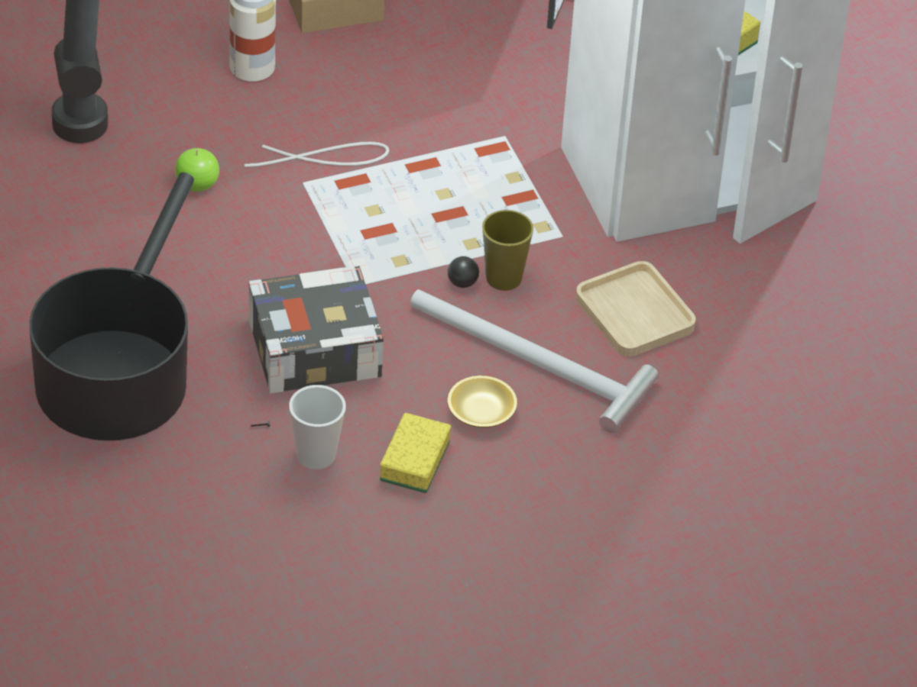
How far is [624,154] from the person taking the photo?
4.725 meters

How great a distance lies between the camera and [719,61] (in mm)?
4653

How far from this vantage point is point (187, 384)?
15.153 feet

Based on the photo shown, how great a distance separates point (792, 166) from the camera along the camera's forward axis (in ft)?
15.789

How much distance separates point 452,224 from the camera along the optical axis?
484.7 cm

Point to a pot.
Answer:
[113,343]

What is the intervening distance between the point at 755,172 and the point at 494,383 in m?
0.465

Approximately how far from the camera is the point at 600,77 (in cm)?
473.5

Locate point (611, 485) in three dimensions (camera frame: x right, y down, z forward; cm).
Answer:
(19.4, 17.9, 453.1)

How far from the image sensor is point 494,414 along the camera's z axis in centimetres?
460.2

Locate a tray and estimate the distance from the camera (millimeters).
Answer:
(635, 308), 4748 millimeters

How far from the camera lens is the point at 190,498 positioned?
448.2 cm

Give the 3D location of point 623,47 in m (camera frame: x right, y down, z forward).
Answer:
(0.212, -0.381, 4.619)

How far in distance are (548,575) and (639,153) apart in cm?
63.1

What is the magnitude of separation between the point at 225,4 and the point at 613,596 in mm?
1207

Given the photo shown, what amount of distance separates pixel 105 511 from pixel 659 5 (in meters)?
0.947

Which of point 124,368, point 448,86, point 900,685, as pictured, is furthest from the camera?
point 448,86

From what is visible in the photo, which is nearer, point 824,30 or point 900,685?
point 900,685

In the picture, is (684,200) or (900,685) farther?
(684,200)
